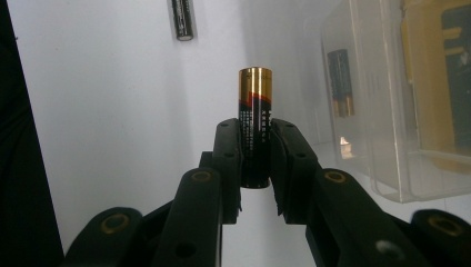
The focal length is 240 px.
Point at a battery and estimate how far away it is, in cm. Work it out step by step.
Pixel: (256, 75)
Edge pixels: (255, 67), (255, 187)
Size in pixels = 187 − 67 = 120 px
True size ≈ 4.9 cm
Depth = focal length × true size ÷ size in pixels = 240 × 4.9 ÷ 120 = 9.8 cm
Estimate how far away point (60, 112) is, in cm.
19.8
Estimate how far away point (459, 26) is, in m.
0.18
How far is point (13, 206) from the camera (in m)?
0.27
